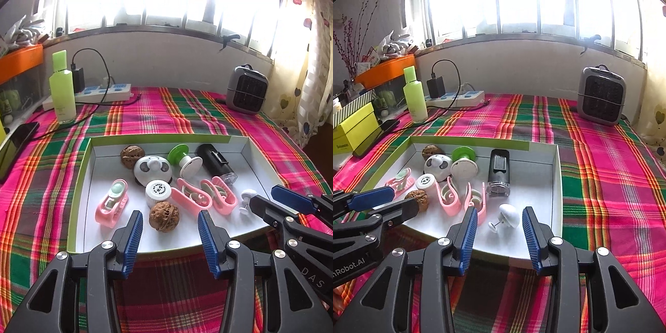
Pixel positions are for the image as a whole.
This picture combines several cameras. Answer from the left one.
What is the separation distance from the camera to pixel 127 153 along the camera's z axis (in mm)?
183

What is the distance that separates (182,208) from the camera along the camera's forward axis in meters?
0.167

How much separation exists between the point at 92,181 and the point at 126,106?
22.5 cm

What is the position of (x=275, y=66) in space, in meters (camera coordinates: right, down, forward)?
(0.485, -0.462, 0.475)

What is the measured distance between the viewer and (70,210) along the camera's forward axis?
14.8cm

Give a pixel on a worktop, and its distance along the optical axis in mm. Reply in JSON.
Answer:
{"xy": [170, 115], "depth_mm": 319}

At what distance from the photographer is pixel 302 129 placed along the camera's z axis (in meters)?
0.428

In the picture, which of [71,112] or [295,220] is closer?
[295,220]

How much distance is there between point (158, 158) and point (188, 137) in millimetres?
56

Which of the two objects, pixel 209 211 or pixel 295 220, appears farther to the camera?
pixel 209 211

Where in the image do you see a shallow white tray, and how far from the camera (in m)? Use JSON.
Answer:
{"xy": [167, 139], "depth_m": 0.210}

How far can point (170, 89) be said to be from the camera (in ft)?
1.503

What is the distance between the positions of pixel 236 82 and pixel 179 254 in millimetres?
411

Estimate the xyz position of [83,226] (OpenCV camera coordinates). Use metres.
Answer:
(-0.083, 0.059, 0.134)

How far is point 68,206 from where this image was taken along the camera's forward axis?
0.152 metres

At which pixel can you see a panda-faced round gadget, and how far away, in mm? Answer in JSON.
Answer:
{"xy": [153, 168], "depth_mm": 177}

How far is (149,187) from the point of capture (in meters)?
0.159

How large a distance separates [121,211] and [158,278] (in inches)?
3.03

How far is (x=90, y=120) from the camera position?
28.2 centimetres

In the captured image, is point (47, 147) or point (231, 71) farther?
point (231, 71)

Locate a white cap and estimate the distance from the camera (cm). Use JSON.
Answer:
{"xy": [158, 193], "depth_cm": 15.6}

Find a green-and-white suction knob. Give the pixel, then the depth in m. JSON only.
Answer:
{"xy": [186, 160], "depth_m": 0.181}
